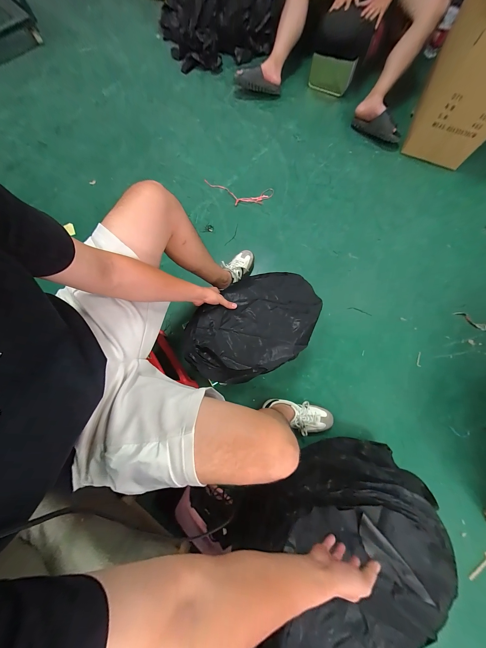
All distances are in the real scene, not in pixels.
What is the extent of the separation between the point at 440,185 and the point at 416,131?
29.2cm

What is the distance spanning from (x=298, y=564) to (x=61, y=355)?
20.23 inches

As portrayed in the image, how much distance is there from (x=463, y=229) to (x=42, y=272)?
158.4cm

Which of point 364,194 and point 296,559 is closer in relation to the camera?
point 296,559

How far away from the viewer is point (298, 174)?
3.737 feet

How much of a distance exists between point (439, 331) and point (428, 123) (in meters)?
0.981

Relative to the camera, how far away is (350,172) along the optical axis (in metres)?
1.133

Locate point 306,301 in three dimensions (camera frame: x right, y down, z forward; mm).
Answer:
(204, -72, 694)

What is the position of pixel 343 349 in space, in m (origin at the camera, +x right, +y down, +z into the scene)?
(0.430, 0.110, 0.924)

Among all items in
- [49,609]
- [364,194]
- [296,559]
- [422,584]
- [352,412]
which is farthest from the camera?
[364,194]

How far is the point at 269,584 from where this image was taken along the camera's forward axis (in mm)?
312

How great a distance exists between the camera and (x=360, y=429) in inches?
32.68

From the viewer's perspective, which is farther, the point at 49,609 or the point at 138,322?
the point at 138,322

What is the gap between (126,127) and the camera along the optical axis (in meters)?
1.189

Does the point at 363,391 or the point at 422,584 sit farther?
the point at 363,391

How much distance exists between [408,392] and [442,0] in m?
1.758

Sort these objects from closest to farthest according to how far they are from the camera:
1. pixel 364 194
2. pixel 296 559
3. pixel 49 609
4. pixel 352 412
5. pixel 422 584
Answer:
1. pixel 49 609
2. pixel 296 559
3. pixel 422 584
4. pixel 352 412
5. pixel 364 194

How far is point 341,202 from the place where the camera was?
3.558 ft

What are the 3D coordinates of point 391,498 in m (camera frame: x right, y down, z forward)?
(0.333, 0.390, 0.484)

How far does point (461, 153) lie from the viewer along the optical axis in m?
1.060

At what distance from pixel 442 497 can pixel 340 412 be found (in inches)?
17.03

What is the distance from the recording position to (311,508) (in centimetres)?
52.8

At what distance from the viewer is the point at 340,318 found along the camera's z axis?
3.124ft
